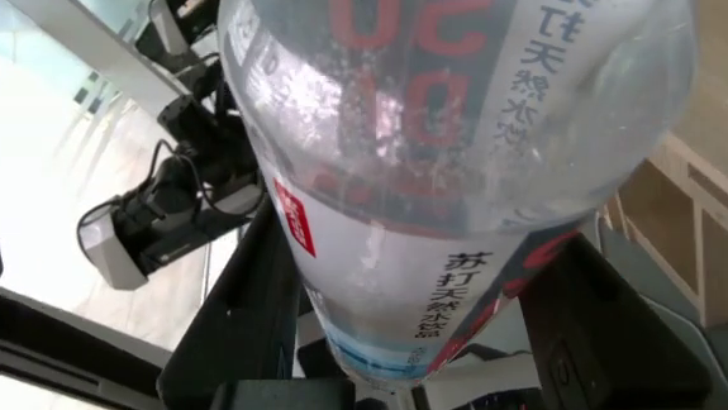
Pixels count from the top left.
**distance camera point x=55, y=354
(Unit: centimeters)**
26.0 cm

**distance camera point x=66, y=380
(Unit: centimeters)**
27.2 cm

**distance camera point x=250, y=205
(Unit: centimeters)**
58.2 cm

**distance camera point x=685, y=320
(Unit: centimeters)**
102.0 cm

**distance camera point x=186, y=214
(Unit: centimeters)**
58.7 cm

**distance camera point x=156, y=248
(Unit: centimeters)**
62.3 cm

